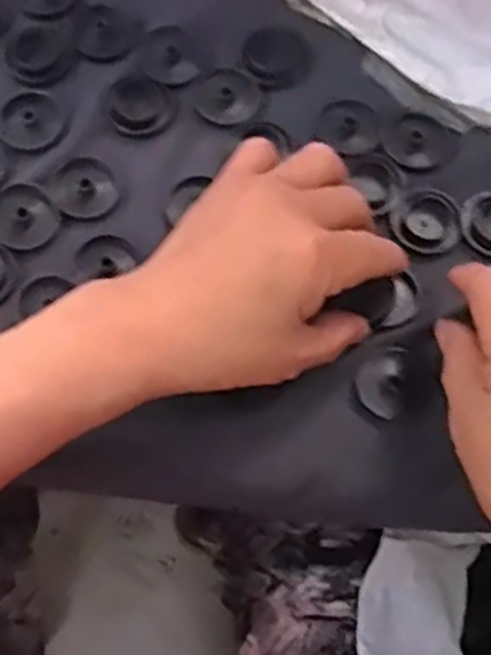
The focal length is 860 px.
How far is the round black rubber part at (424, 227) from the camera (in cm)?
42.5
